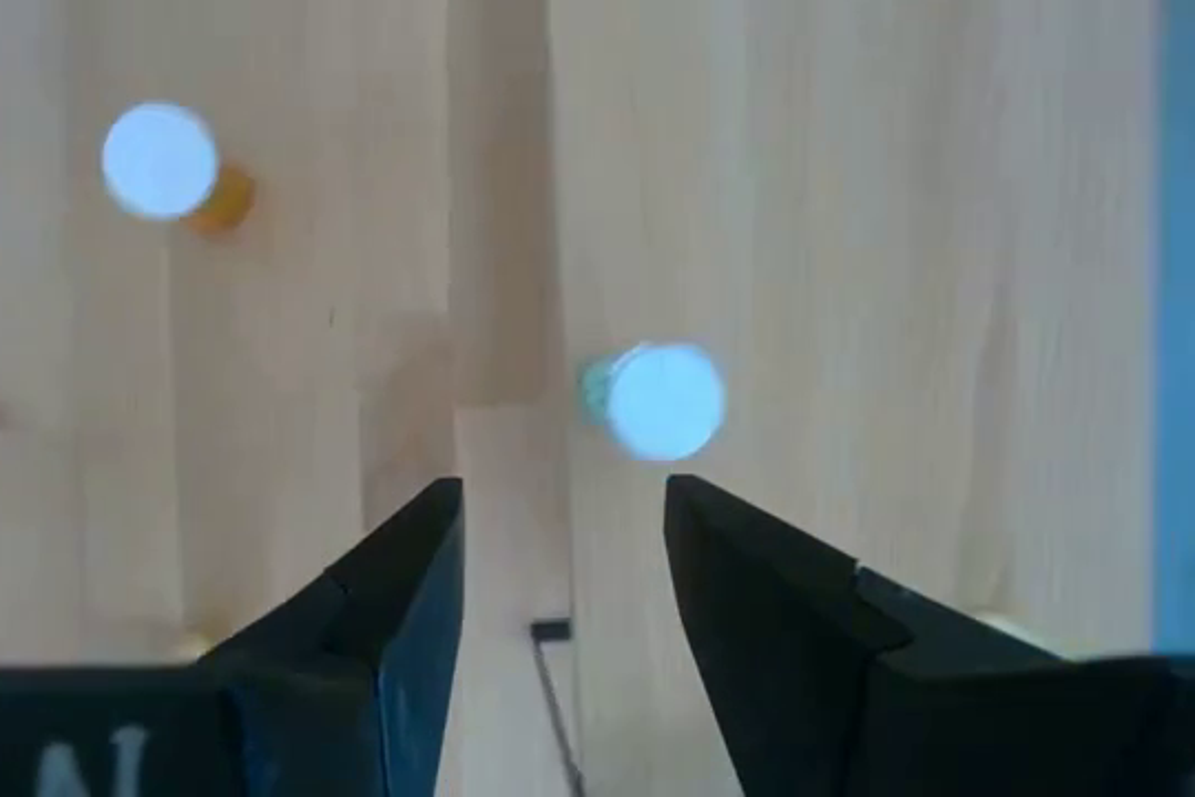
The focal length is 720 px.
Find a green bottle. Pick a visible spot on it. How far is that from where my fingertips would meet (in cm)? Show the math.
Where the fingertips would meet: at (562, 520), depth ≈ 10.9 cm
Green bottle: at (658, 404), depth ≈ 16.8 cm
Ahead = object depth - fingertip depth = 16.8 - 10.9 = 5.9 cm
Right of the fingertips ≈ 2.8 cm
Down from the fingertips ≈ -1.7 cm
Total distance = √(ahead² + right² + down²) = √(5.9² + 2.8² + (-1.7)²) = 6.7 cm
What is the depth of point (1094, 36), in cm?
22.4
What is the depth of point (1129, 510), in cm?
23.4
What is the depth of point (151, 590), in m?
0.368
